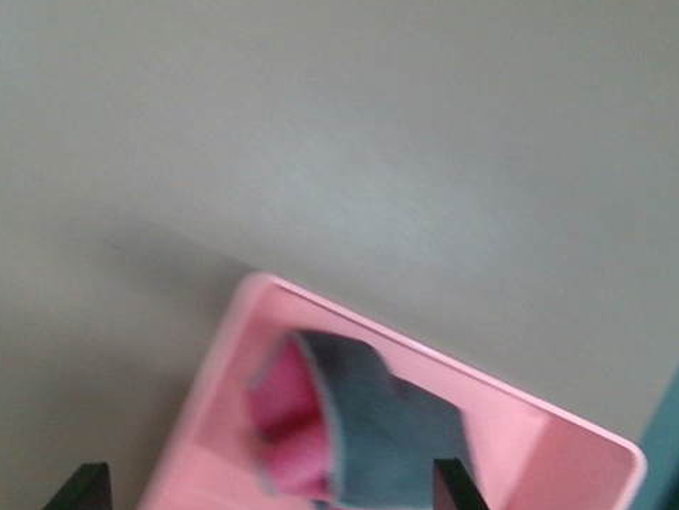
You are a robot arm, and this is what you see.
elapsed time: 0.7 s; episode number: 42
Compute the depth of the point at (446,432) in camera coordinates. Use metres. Answer: 0.374
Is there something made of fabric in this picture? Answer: Yes, there is a folded piece of fabric.
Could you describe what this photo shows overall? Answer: A pink, open container sits on a plain grey surface, with a folded cloth in dark grey-blue and bright pink inside it. Dark gripper tips show at the bottom edge, and a bit of something teal is visible at the right. The picture is somewhat blurry.
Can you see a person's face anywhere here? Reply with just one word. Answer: No
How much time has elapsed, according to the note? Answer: 0.7 s
